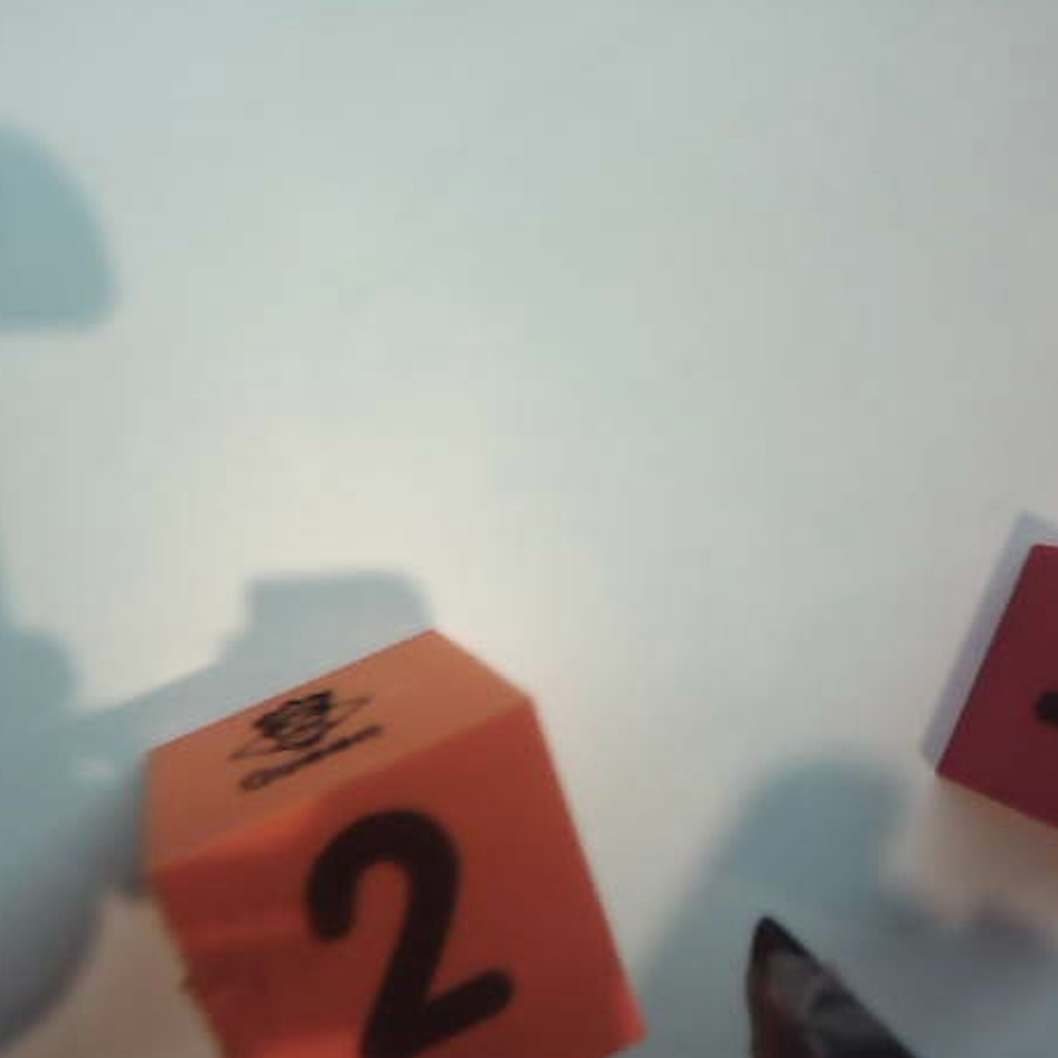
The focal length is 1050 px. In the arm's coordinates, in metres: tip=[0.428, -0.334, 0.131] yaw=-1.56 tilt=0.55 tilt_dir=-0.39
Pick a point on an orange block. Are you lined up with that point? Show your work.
Orange block: at (369, 872)
Where the gripper would land: (288, 842)
Offset right in the image ≈ 0.011 m
Offset up in the image ≈ -0.004 m
Image right, in the arm's axes = (cos(yaw), sin(yaw)) = (cos(-1.56), sin(-1.56)) = (0.011, -1.000)
Image up, in the arm's axes = (-sin(yaw), cos(yaw)) = (1.000, 0.011)
Move = offset right × image right + offset up × image up = 0.011 × (0.011, -1.000) + (-0.004) × (1.000, 0.011) = (-0.004, -0.011) m
Target = tip + move = (0.428, -0.334) + (-0.004, -0.011) = (0.424, -0.345) m
Distance to move = √((-0.004)² + (-0.011)²) = 0.012 m
Lined up (within 0.02 m)? 0.012 < 0.02, so yes
